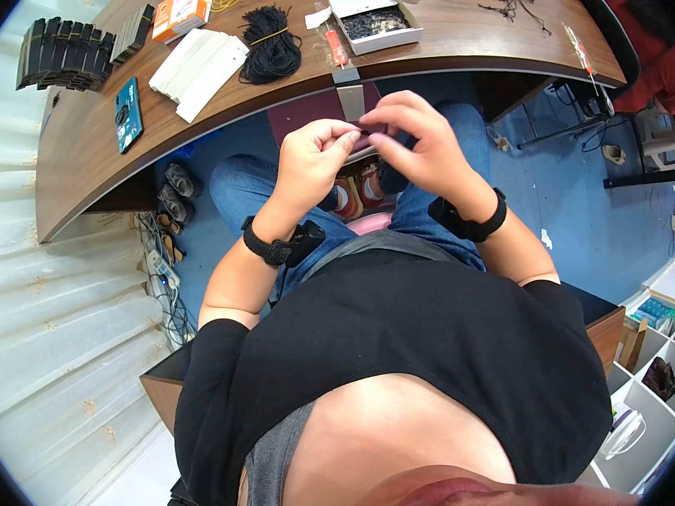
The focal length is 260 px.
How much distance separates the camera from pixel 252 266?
12.07 inches

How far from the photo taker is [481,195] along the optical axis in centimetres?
24.8

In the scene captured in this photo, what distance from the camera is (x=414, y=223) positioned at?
0.48 m

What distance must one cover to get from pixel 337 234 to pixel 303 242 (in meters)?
0.18

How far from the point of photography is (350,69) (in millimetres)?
265

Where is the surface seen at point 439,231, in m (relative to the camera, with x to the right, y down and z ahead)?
(0.188, -0.038, 0.452)

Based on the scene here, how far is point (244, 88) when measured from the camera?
0.29 metres

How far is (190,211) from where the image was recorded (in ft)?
3.61

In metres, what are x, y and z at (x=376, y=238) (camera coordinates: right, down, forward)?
(0.060, -0.022, 0.400)

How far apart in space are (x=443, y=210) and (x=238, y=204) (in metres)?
0.37

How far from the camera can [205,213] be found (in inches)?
42.57

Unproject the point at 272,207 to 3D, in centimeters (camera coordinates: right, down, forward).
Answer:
(-6.9, -4.8, 26.8)

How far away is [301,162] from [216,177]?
1.054ft

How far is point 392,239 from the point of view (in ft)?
1.28

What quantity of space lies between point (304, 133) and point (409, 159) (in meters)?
0.10

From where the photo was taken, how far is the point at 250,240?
0.965ft

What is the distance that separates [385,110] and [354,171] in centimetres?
62.9
